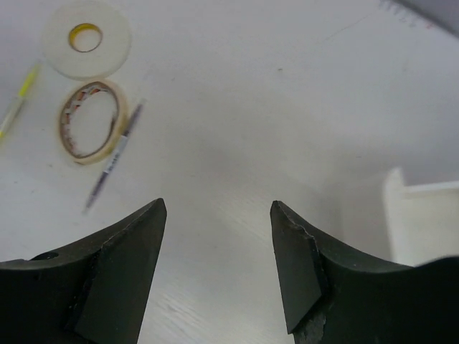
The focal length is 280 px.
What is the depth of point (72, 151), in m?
0.328
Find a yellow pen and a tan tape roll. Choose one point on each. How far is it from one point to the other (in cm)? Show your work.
Yellow pen: at (15, 105), depth ≈ 34.0 cm
Tan tape roll: at (96, 85), depth ≈ 34.3 cm
Gap in the image plane ≈ 10.2 cm
Depth gap = 34.3 − 34.0 = 0.3 cm
Straight-line distance = √(gap in the image plane² + depth gap²) = √(10.2² + 0.3²) = 10.2 cm
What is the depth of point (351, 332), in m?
0.062
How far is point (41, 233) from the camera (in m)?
0.317
